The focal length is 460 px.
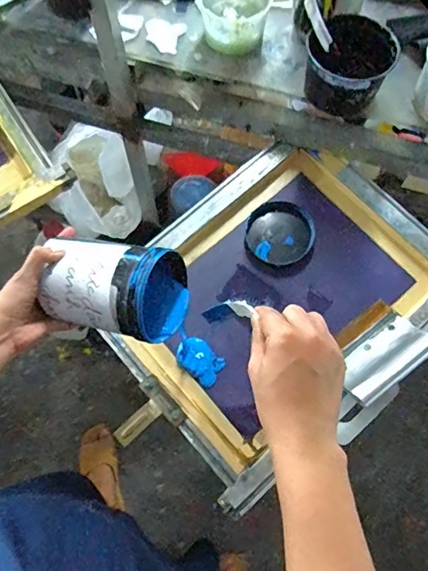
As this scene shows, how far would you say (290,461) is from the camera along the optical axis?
0.345 meters

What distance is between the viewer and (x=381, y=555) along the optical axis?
4.376 ft

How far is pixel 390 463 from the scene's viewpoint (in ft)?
4.797

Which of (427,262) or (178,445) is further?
(178,445)

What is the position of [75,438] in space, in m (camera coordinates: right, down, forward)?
(-0.406, 0.447, 1.339)

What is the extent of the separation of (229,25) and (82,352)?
3.463 feet

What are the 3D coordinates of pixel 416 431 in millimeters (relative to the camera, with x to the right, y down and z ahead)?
(657, 473, 1484)

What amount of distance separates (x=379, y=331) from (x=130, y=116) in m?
0.572

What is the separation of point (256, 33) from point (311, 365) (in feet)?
1.878

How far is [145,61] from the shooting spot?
74.9 cm

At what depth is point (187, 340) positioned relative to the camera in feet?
2.361

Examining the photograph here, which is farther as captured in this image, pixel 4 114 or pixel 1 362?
pixel 4 114

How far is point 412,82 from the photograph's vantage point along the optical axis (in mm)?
709

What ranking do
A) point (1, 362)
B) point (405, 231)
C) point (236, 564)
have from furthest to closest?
point (236, 564), point (405, 231), point (1, 362)

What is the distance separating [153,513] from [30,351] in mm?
624

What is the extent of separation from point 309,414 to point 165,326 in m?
0.235

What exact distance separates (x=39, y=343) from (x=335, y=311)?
107.0 cm

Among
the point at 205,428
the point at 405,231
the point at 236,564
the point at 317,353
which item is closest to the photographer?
the point at 317,353

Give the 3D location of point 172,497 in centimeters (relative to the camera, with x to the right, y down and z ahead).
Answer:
(-11.7, 59.7, 129.0)

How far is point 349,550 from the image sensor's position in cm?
30.9

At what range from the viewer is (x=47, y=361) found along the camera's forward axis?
4.754 ft

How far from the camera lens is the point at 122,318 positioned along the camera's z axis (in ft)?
1.650

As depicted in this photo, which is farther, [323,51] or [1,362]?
[323,51]
